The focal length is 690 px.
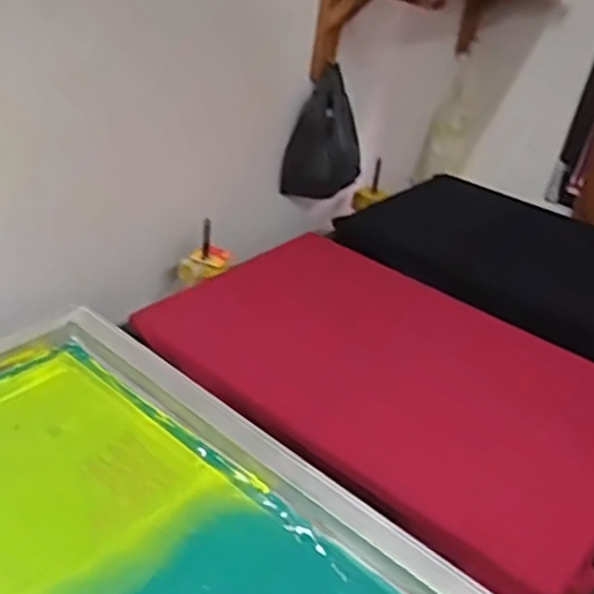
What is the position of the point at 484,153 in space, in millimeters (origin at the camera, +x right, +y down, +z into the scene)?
(465, -357, 1711)

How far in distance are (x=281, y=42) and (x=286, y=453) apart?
0.706 m

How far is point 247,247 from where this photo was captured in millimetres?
1337

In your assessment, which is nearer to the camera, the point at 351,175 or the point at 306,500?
the point at 306,500

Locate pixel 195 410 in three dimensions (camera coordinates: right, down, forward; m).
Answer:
(-0.112, 0.126, 0.757)

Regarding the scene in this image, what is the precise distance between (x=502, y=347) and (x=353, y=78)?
90.7 cm

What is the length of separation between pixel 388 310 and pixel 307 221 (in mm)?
370

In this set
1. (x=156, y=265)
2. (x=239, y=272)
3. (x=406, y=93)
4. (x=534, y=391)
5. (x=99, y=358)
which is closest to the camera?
(x=99, y=358)

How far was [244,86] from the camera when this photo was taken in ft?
3.787

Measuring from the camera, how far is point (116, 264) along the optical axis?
3.885 ft

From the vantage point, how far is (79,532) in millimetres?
646

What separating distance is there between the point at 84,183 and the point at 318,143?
1.493ft

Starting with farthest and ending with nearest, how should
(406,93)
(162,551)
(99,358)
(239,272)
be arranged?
(406,93) → (239,272) → (99,358) → (162,551)

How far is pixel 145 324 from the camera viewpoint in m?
0.937

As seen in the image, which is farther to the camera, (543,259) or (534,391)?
(543,259)

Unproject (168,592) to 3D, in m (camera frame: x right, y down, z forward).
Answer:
(-0.114, 0.260, 0.606)

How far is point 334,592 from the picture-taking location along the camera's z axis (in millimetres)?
618

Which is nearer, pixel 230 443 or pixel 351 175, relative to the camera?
pixel 230 443

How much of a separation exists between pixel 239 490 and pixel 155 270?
618 millimetres

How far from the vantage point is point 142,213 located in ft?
3.903

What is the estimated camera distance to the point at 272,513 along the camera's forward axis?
2.247 ft

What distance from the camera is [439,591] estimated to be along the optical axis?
24.02 inches

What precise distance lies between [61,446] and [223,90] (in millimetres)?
666
